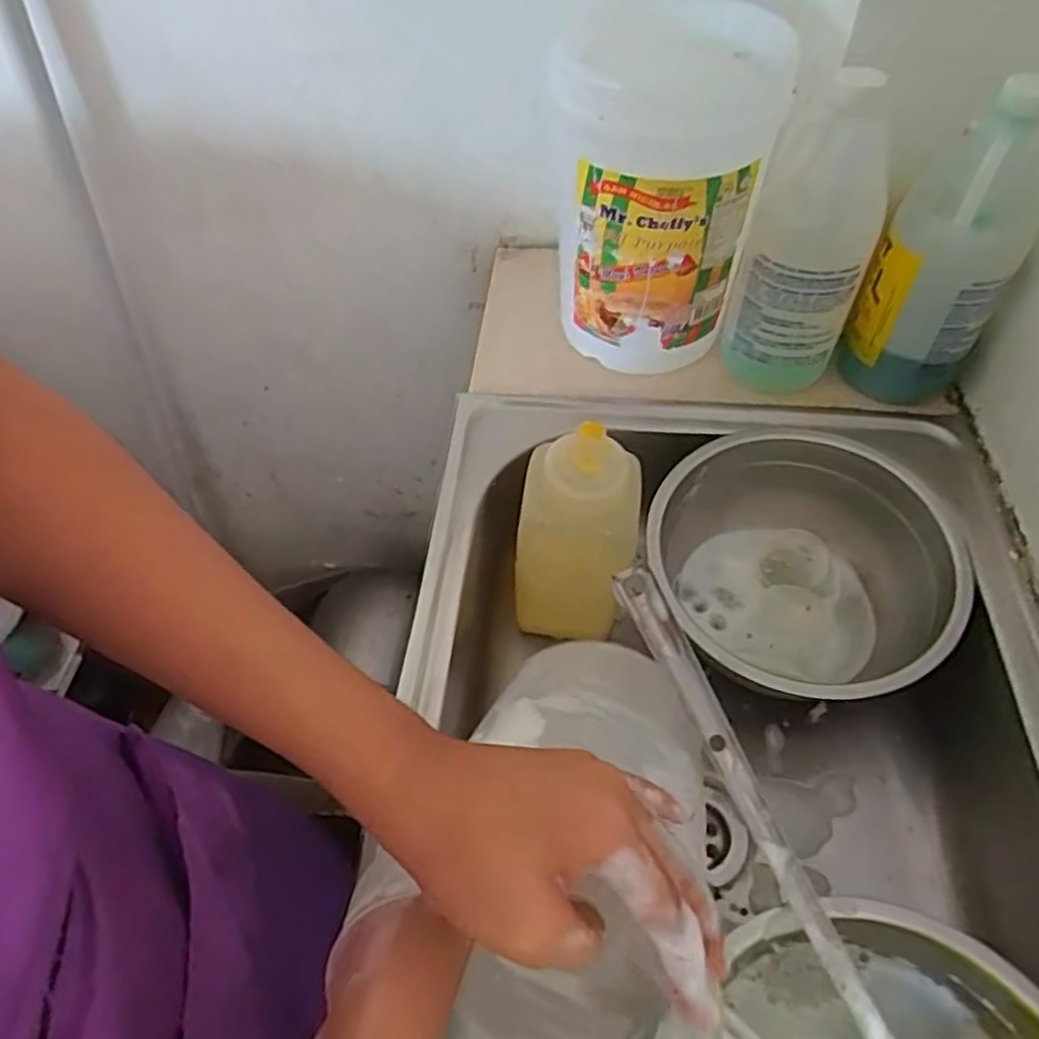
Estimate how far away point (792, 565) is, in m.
0.499
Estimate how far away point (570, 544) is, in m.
0.483
